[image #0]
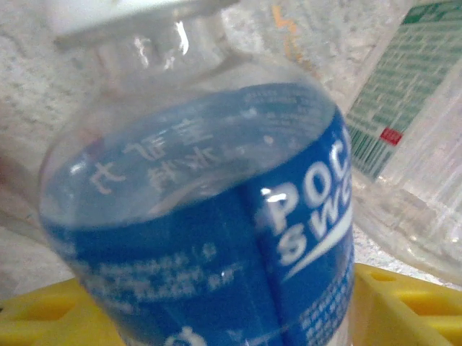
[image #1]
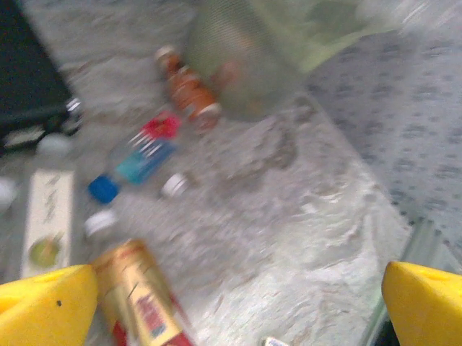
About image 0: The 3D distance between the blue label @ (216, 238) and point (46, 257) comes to nine centimetres.
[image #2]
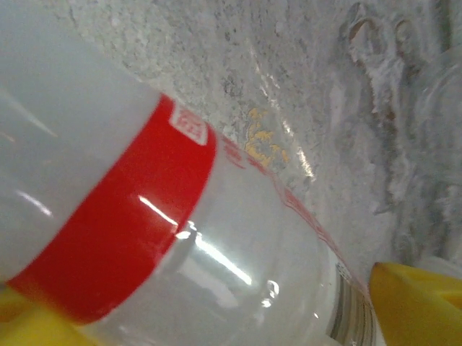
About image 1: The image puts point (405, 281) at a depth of eight centimetres.
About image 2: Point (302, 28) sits ten centimetres from the camera.
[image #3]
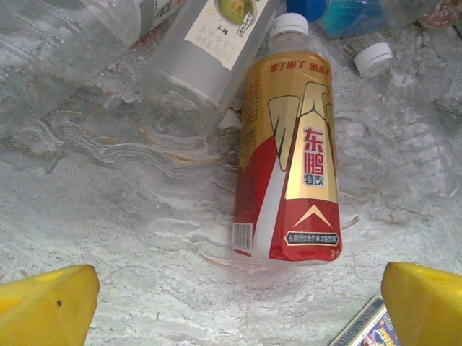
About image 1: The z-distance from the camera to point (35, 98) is thirty centimetres.
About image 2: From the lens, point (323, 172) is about twelve centimetres away.
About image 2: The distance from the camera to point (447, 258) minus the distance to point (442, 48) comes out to seven centimetres.
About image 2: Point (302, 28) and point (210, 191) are seven centimetres apart.
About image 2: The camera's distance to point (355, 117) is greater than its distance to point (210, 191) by six centimetres.
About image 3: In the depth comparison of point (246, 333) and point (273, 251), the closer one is point (273, 251).
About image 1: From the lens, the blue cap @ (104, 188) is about thirty-one centimetres away.
